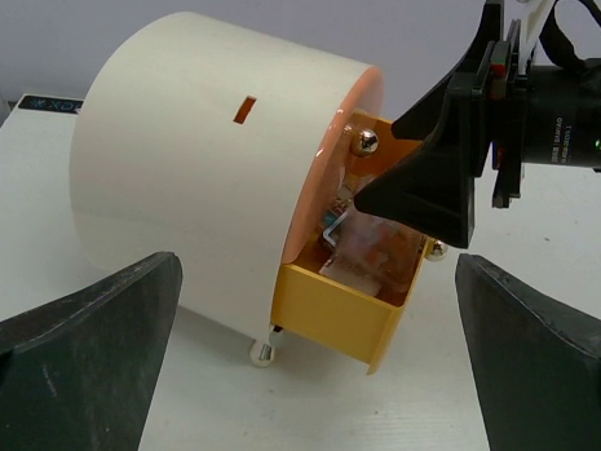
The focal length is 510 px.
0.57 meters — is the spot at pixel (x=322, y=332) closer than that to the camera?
yes
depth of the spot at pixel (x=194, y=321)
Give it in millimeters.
493 millimeters
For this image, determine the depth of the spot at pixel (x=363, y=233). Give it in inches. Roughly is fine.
16 inches
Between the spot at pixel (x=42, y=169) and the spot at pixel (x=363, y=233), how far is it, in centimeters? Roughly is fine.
42 centimeters
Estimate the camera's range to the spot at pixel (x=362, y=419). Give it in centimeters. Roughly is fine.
45 centimeters
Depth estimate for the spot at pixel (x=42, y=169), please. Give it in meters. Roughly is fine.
0.61 meters
